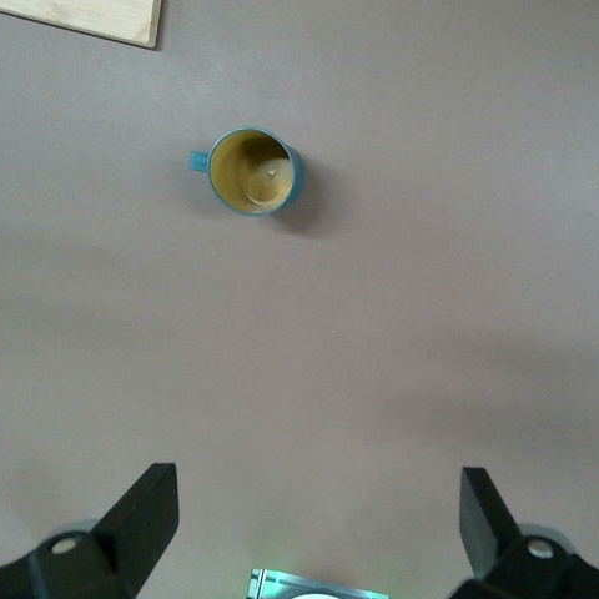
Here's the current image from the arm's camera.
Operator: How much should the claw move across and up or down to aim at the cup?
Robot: Shift 9.6cm to the left and 15.8cm up.
